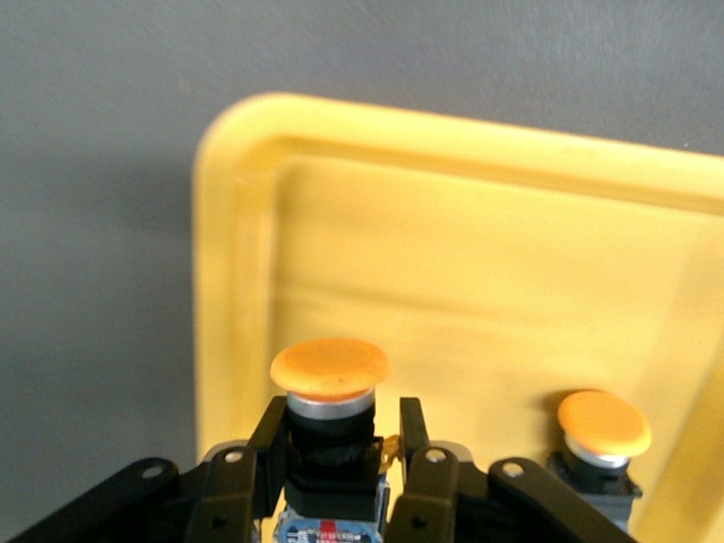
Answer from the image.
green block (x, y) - Green block not visible.
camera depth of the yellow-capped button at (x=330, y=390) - 12.7 cm.
